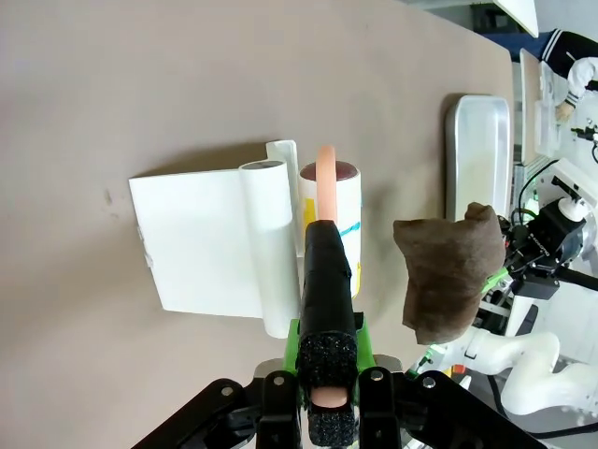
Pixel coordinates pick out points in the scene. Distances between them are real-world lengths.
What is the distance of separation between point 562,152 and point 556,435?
2557 mm

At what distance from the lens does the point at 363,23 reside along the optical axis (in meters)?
0.315

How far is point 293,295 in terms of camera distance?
19.9 cm

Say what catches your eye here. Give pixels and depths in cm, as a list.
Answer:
- white stand (201,238): 20.9 cm

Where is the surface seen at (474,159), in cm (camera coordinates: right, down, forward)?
(32.3, -13.0, 56.0)

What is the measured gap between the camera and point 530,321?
2.397 m

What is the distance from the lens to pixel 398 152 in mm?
400

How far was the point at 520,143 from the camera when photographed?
1436mm

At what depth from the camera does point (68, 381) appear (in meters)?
0.198

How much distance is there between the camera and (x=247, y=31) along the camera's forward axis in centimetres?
23.7

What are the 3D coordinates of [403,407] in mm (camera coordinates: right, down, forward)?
(34, 58, 96)

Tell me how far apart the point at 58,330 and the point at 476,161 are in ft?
2.187

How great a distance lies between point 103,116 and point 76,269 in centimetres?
10.4

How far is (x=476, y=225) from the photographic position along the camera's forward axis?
310 mm

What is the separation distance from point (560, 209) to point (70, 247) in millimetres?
509

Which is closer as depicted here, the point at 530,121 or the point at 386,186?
the point at 386,186

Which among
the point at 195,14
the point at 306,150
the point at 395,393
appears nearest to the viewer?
the point at 395,393

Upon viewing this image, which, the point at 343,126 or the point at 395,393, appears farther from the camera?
the point at 343,126
